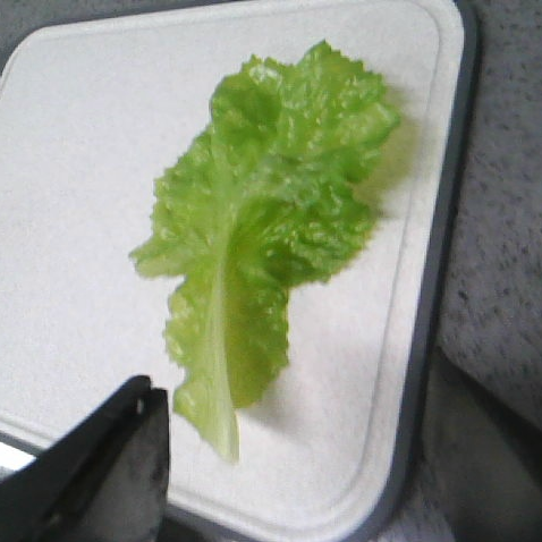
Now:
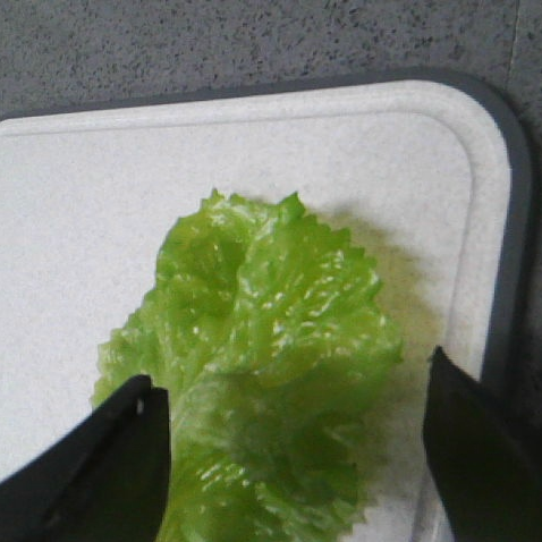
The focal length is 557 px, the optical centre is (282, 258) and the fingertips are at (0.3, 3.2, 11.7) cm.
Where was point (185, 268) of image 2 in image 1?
[234, 106]
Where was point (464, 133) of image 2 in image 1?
[433, 11]
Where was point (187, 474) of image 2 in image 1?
[243, 239]
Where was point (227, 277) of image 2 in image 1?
[262, 116]
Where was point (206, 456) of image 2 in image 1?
[260, 219]
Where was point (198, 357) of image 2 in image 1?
[249, 160]
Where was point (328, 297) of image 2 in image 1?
[348, 102]
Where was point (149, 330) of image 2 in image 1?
[200, 160]
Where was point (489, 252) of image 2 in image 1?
[450, 81]
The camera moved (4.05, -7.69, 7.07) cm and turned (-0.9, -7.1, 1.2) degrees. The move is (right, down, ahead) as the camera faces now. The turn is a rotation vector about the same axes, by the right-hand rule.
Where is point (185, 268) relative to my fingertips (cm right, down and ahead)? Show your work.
Match in image 1: (234, 106)
Lens distortion: small
With the camera's turn undone = (234, 106) rotated by (0.9, 7.1, -1.2) degrees = (300, 97)
Disparity in y = 97 - 268 = -171 px
Pixels from centre = 97 - 258 = -161 px
Depth = (focal length * move down - pixels from centre * move ahead) / disparity = (557 * (-7.69) - (-161) * 7.07) / (-171) = (-4283.33 - (-1138.27)) / (-171) = -3145.06 / (-171) = 18.4 cm
Right of the camera = (x - centre x) * depth / focal length = (185 - 282) * 18.4 / 557 = -3.2 cm
Down from the camera = (y - centre y) * depth / focal length = (268 - 258) * 18.4 / 557 = 0.3 cm
From the fingertips = (right, down, depth) - fingertips = (-3.2, 0.3, 18.4) - (0.3, 3.2, 11.7) = (-3.5, -2.9, 6.7) cm
Would the fingertips close on that exact spot? no
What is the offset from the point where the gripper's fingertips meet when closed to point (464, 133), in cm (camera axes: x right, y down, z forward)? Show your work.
Match in image 1: (433, 11)
Lens distortion: small
With the camera's turn undone = (433, 11) rotated by (0.9, 7.1, -1.2) degrees = (506, -14)
Disparity in y = -14 - 133 = -147 px
Pixels from centre = -14 - 258 = -272 px
Depth = (focal length * move down - pixels from centre * move ahead) / disparity = (557 * (-7.69) - (-272) * 7.07) / (-147) = (-4283.33 - (-1923.04)) / (-147) = -2360.29 / (-147) = 16.1 cm
Right of the camera = (x - centre x) * depth / focal length = (464 - 282) * 16.1 / 557 = 5.3 cm
Down from the camera = (y - centre y) * depth / focal length = (133 - 258) * 16.1 / 557 = -3.6 cm
From the fingertips = (right, down, depth) - fingertips = (5.3, -3.6, 16.1) - (0.3, 3.2, 11.7) = (5.0, -6.8, 4.4) cm
Would the fingertips close on that exact spot? no
